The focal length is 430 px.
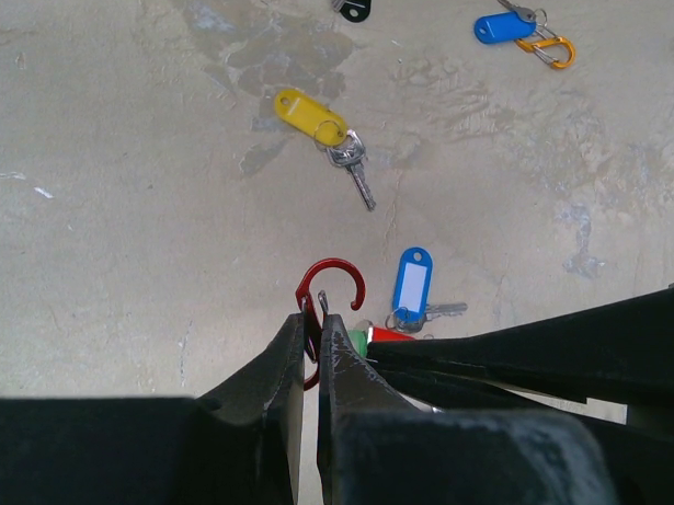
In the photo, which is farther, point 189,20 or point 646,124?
point 646,124

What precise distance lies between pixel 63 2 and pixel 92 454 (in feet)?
0.960

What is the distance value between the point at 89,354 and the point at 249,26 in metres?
0.213

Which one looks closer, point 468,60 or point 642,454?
point 642,454

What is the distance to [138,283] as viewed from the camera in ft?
0.775

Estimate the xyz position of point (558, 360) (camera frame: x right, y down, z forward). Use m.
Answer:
(0.046, 0.023, 0.088)

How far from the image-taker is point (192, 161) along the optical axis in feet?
0.816

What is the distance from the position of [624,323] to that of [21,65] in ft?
0.967

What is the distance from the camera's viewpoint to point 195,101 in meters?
0.252

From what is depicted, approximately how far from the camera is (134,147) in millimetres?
241

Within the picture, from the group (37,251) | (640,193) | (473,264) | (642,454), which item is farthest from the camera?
(640,193)

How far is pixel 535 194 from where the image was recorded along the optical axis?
0.308 meters

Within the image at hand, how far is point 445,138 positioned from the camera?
0.961 ft

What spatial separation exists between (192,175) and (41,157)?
0.078 metres

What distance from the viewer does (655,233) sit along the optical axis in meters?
0.334

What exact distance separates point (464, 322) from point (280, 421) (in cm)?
24.1

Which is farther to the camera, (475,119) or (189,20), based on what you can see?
(475,119)

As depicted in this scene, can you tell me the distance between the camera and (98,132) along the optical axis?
0.778 ft

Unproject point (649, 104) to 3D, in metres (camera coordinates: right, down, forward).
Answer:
(0.256, -0.121, 0.343)

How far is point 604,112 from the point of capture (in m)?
0.331

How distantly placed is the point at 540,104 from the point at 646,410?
0.294m

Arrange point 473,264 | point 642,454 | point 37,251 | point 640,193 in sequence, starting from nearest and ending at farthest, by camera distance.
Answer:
1. point 642,454
2. point 37,251
3. point 473,264
4. point 640,193

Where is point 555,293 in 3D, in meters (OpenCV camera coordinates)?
(0.158, 0.029, 0.306)
